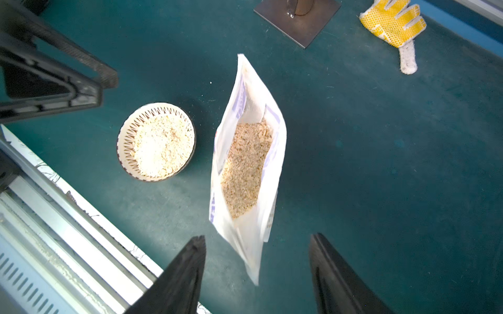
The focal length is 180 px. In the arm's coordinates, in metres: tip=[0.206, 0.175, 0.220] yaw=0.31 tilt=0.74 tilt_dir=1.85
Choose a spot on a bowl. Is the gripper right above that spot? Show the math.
Bowl: pixel (158, 109)
Spot straight below the gripper: (247, 217)
Offset right in the image ≈ -0.148 m
Offset up in the image ≈ 0.155 m
Image right, in the arm's axes = (cos(yaw), sin(yaw)) = (cos(0.31), sin(0.31)) = (0.952, 0.305)
Image up, in the arm's axes = (-sin(yaw), cos(yaw)) = (-0.305, 0.952)
Move = offset right * image right + offset up * image up = -0.148 * (0.952, 0.305) + 0.155 * (-0.305, 0.952) = (-0.188, 0.102) m
Target = tip + move = (0.206, 0.175) + (-0.188, 0.102) = (0.018, 0.277) m
Distance to move = sqrt((-0.188)^2 + 0.102^2) = 0.214 m
Lined up (within 0.02 m)? 0.214 >= 0.02, so no
